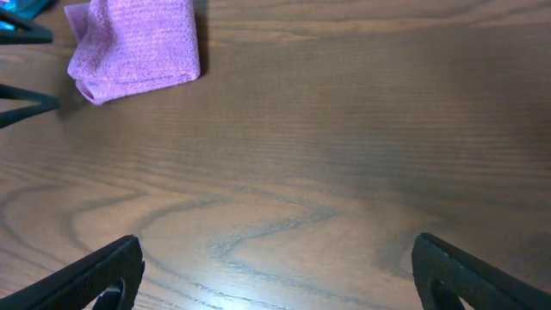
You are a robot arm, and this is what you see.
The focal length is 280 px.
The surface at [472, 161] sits 22 cm from the camera.
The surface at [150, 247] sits 27 cm from the camera.
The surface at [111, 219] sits 29 cm from the camera.
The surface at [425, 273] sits 8 cm from the camera.
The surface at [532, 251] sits 19 cm from the camera.
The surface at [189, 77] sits 32 cm from the camera.
